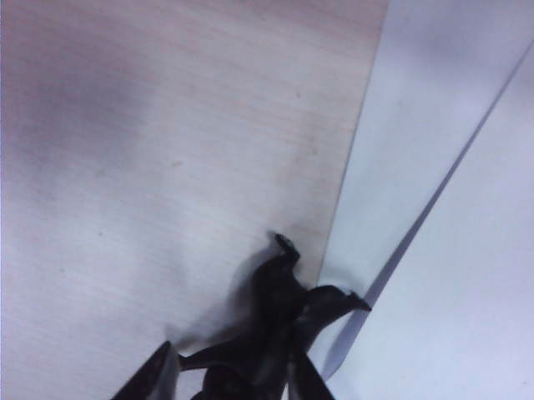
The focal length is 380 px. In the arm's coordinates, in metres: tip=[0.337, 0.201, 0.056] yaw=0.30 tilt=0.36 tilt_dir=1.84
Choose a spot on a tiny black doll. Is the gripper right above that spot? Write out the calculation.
Tiny black doll: pixel (275, 317)
Where the gripper would land: (243, 302)
Offset right in the picture ≈ 0.009 m
Offset up in the picture ≈ 0.000 m
Picture right, in the arm's axes = (cos(yaw), sin(yaw)) = (cos(0.30), sin(0.30)) = (0.955, 0.296)
Picture up, in the arm's axes = (-sin(yaw), cos(yaw)) = (-0.296, 0.955)
Move = offset right × picture right + offset up × picture up = 0.009 × (0.955, 0.296) + 0.000 × (-0.296, 0.955) = (0.009, 0.003) m
Target = tip + move = (0.337, 0.201) + (0.009, 0.003) = (0.346, 0.204) m
Distance to move = √(0.009² + 0.003²) = 0.009 m
Lined up (within 0.02 m)? 0.009 < 0.02, so yes
